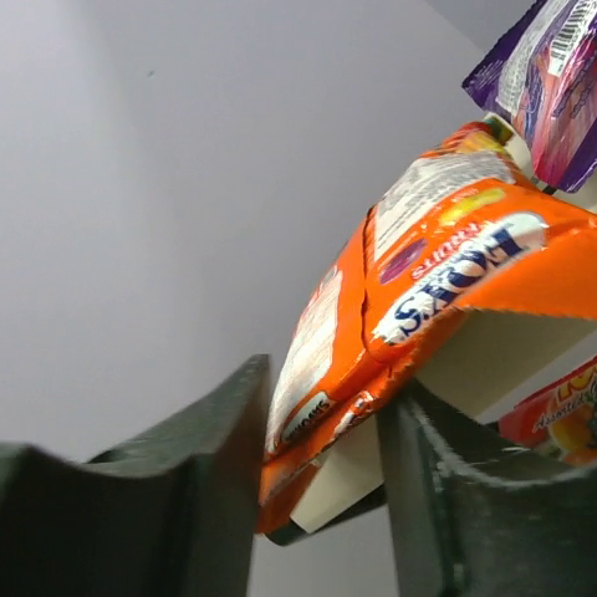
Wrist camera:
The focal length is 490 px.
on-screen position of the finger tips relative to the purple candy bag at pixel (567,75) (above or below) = below
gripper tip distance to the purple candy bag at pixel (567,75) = 10.0 centimeters
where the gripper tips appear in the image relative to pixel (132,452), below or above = above
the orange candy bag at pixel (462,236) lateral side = right
